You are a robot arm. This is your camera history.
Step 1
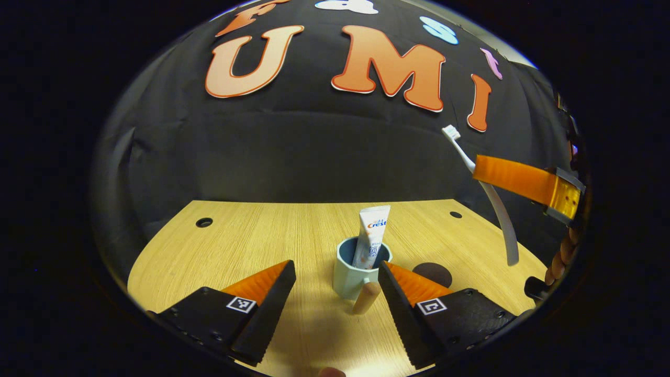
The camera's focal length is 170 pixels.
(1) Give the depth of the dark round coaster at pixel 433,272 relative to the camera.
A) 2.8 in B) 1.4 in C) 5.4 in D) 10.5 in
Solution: D
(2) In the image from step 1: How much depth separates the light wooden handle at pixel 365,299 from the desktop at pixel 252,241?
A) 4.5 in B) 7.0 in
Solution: B
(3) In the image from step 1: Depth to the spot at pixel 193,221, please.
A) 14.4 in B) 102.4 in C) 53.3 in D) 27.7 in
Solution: A
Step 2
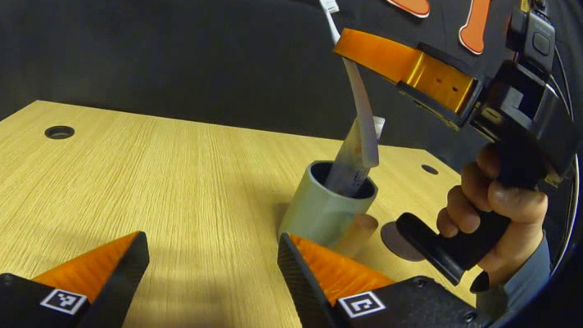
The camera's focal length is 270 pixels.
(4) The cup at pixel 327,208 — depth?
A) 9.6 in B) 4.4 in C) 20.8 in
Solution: A
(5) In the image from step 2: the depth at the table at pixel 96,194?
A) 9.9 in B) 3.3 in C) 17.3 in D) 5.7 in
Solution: A
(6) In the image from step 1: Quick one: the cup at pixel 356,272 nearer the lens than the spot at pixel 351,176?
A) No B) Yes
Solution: B
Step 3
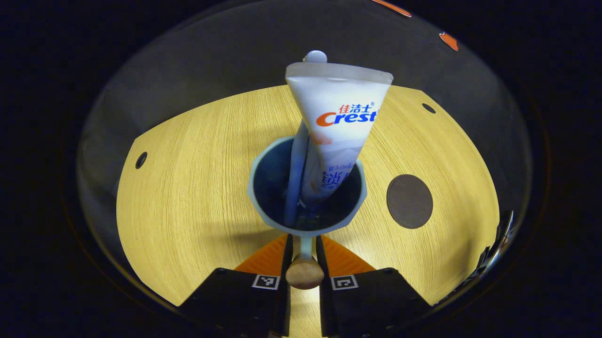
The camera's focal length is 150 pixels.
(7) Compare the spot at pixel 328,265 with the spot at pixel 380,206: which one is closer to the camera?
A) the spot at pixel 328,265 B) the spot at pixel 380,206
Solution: A
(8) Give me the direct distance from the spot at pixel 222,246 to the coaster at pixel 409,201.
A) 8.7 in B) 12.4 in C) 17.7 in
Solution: B
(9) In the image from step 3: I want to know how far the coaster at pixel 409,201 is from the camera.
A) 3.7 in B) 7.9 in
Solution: B
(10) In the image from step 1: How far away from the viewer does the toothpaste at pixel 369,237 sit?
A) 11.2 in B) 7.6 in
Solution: B
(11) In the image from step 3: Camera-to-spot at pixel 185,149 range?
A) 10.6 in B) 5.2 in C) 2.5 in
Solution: A
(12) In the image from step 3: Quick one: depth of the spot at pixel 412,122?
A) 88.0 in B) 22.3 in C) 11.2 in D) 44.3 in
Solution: C
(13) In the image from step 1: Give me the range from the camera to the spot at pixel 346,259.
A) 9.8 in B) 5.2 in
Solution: A
